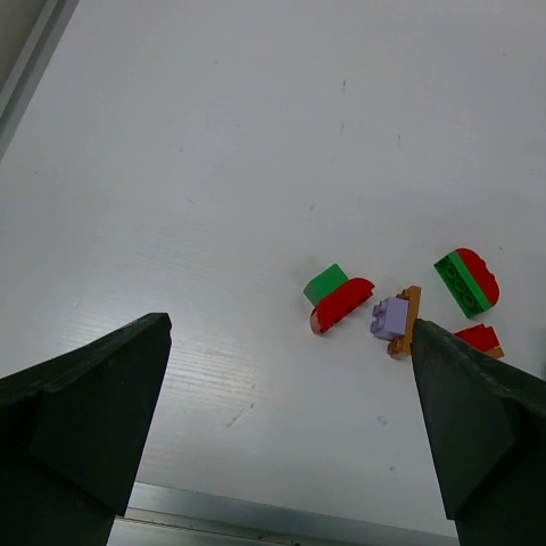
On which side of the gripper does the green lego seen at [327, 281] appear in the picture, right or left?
Right
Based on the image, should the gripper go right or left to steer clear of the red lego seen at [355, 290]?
Left
